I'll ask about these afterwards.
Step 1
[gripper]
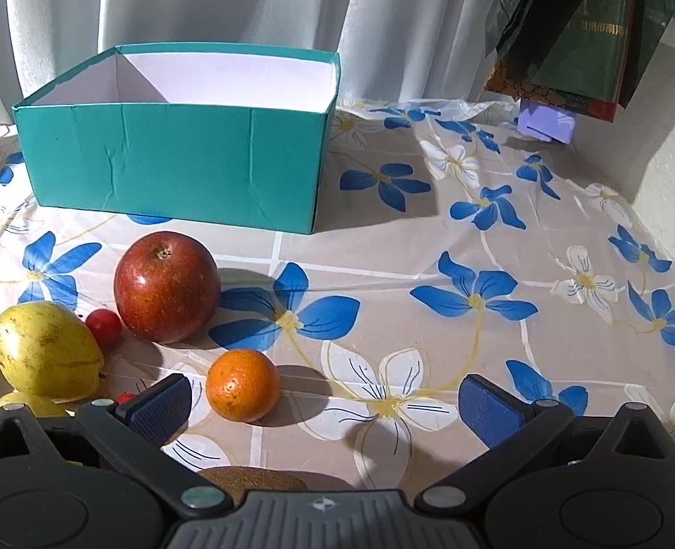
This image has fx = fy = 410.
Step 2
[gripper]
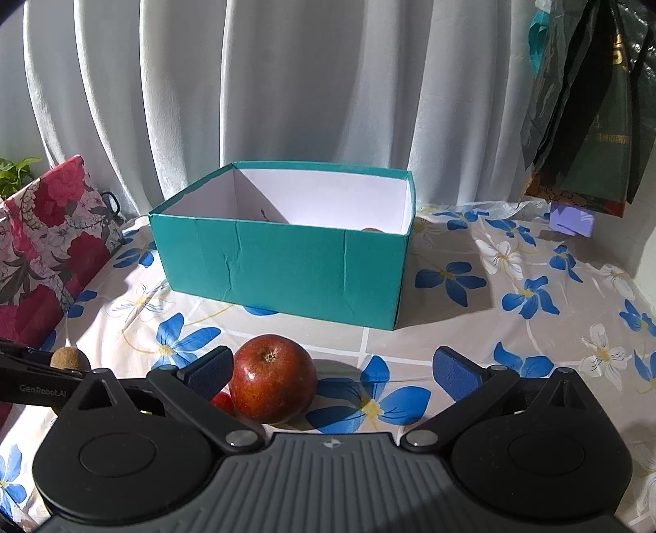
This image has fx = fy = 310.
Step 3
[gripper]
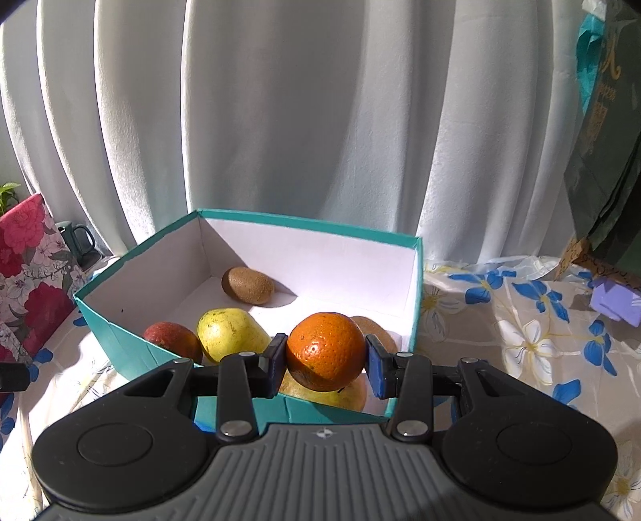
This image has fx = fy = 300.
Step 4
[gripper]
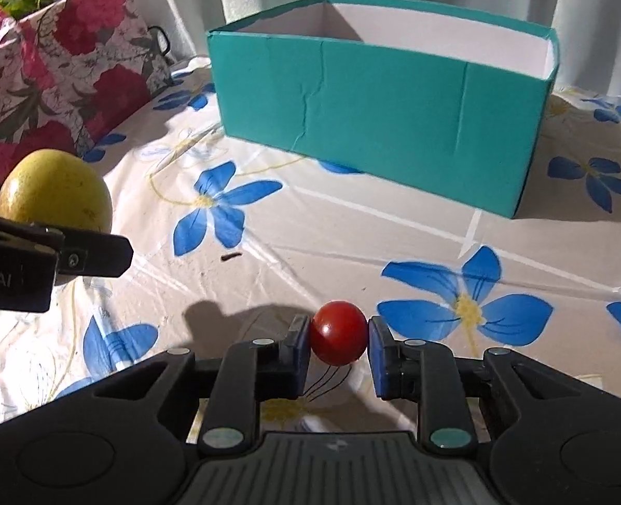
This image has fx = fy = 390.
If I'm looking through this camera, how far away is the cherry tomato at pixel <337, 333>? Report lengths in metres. 0.132
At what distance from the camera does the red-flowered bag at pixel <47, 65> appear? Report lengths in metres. 0.348
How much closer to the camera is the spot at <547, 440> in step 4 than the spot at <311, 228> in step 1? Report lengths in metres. 0.293
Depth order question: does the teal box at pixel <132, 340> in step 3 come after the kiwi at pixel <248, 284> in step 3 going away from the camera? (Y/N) N
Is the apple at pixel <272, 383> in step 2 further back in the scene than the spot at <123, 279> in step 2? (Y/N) N
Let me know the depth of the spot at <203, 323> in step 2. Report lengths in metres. 0.317
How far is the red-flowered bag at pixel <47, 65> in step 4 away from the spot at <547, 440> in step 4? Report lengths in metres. 0.531
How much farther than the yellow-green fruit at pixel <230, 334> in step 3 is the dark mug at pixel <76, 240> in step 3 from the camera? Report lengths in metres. 0.195
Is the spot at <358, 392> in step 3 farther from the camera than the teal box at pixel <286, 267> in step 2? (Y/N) N
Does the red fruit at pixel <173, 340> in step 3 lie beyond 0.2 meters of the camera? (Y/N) Y
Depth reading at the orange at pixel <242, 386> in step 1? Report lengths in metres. 0.198
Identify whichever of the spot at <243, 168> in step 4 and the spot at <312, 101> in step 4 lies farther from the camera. spot at <243, 168> in step 4
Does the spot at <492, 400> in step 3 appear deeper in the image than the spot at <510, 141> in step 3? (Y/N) N
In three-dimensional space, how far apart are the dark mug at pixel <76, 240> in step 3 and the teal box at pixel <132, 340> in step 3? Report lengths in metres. 0.462
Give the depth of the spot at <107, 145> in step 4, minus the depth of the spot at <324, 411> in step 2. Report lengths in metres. 0.164
